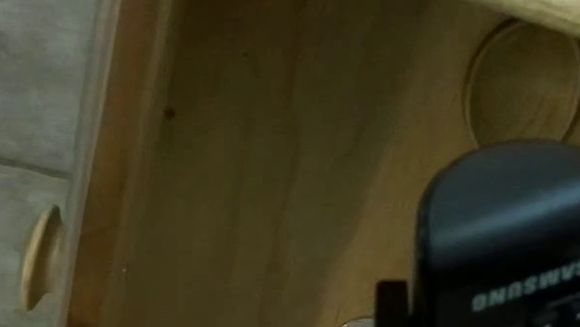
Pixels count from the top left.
Give me the depth of point (127, 238). No need to be exact. Say it as you would aloud.
Answer:
twenty-four centimetres
For this image, is point (533, 93) less than 14 centimetres away from the camera? True or false?
Answer:
false
camera to point (282, 13) distance pls
No need to be exact. Say it as you would aloud.
Answer:
thirty-two centimetres
Point (272, 176) — depth? No need to be exact. Say it as you would aloud.
Answer:
thirty-six centimetres
From where this photo was taken, how far away is point (550, 80)? No need to be exact. Say it as you would aloud.
Answer:
thirty-three centimetres
Measure how far point (272, 176) and point (65, 116) are from each other. No need to be exact. Say it as you would aloud.
Answer:
seventy-three centimetres
How much further from the lens than point (541, 100) is point (65, 116)? No need to be exact. Say it as you would aloud.
Answer:
sixty-eight centimetres
